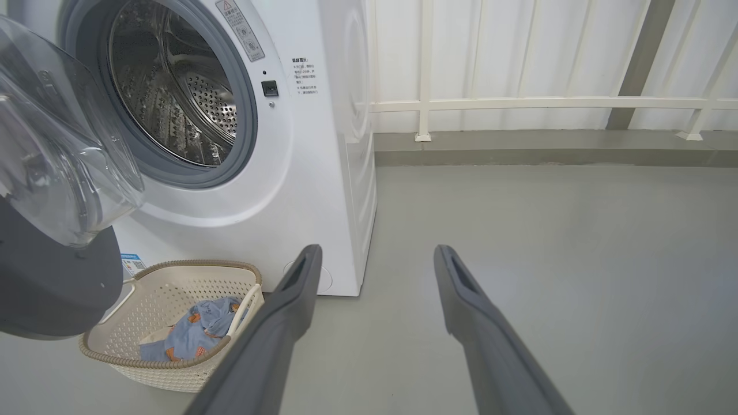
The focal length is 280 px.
Is point (674,112) nearer to the camera than point (552,331), or the other way round? Reply in plain English.
=> Point (552,331) is closest.
Which is the closer of the two, point (68,299) or point (428,272)? Reply in plain English.
=> Going with point (68,299).
From the camera, how far is point (424,104)? No need to be exact. Reply in plain English.
=> About 114 cm.
Checking: how far is point (674,112) from point (440,174)? No need to be exact. Reply in plain English.
=> Approximately 101 cm.
More than 83 cm between the camera and point (448,137)?
=> Yep
How far does point (428,272) sit from point (448,137)? No need to be exact. Reply in plain English.
=> They're about 77 cm apart.
